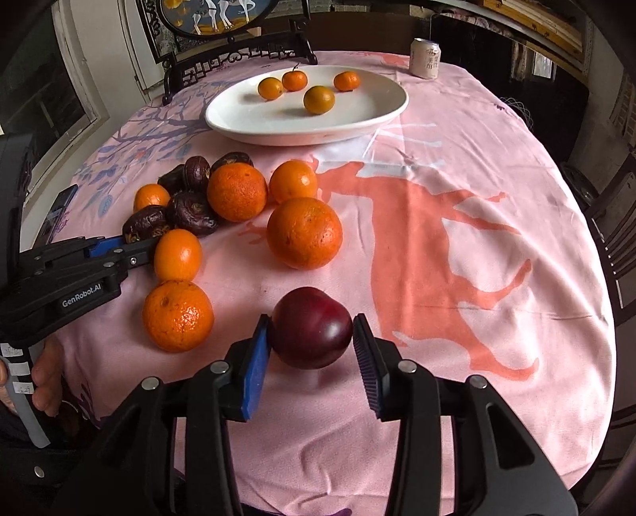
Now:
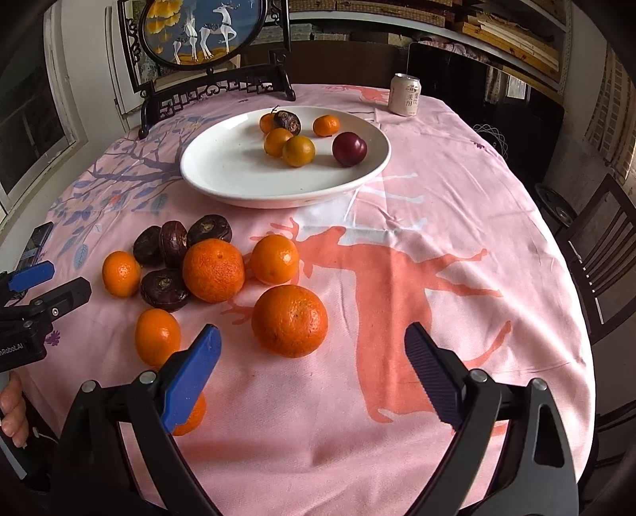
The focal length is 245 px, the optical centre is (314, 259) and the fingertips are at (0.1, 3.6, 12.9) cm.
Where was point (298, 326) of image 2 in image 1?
[311, 229]
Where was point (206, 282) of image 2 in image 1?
[231, 194]
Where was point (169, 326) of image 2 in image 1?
[191, 246]
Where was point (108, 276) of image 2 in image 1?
[139, 203]
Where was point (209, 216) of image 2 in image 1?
[232, 153]
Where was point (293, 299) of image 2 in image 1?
[308, 206]
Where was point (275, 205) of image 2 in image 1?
[295, 141]
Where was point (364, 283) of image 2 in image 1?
[380, 209]
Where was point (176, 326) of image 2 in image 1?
[198, 246]
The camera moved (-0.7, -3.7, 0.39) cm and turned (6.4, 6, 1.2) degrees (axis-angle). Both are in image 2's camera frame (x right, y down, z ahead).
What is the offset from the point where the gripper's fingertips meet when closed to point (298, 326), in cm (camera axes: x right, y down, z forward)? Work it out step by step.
Same point in image 1: (311, 229)
Lens distortion: small
Corrected for the turn = (311, 229) rotated by (-6.4, -6, -1.2) degrees = (285, 257)
Shift in y = 257 - 326 = -69 px
Pixels from centre = 257 - 259 = -2 px
Depth = (focal length * move down - pixels from centre * move ahead) / shift = (245 * (-3.7) - (-2) * 0.39) / (-69) = (-906.5 - (-0.78)) / (-69) = -905.72 / (-69) = 13.1 cm
Right of the camera = (x - centre x) * depth / focal length = (298 - 314) * 13.1 / 245 = -0.9 cm
Down from the camera = (y - centre y) * depth / focal length = (326 - 259) * 13.1 / 245 = 3.6 cm
From the fingertips = (right, down, depth) - fingertips = (-0.9, 3.6, 13.1) - (0.1, 3.6, 12.9) = (-1.0, 0.0, 0.2) cm
If I closed now, would that point be between the fingertips? yes
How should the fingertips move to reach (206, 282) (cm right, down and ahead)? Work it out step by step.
Same point in image 1: (231, 194)
Lens distortion: too large to triangulate
Depth ≈ 14.8 cm
Right of the camera ≈ -7.0 cm
Down from the camera ≈ 1.5 cm
From the fingertips = (right, down, depth) - fingertips = (-7.0, 1.5, 14.8) - (0.1, 3.6, 12.9) = (-7.1, -2.1, 1.9) cm
If I closed now, would that point be between the fingertips? no
